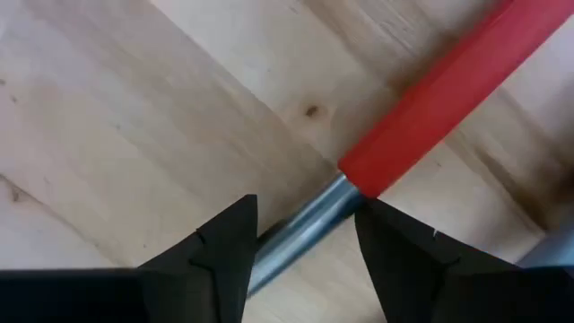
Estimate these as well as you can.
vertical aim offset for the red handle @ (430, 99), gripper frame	Up 0.042 m
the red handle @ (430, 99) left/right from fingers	Right 0.033 m
